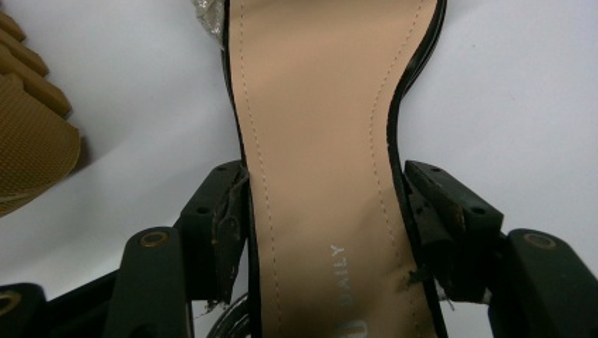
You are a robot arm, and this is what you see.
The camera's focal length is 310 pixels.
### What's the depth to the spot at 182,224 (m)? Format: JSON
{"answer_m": 0.068}

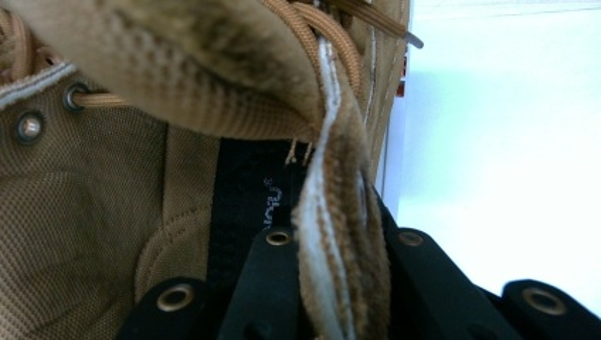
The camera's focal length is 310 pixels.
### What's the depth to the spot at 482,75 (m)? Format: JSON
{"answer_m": 0.323}

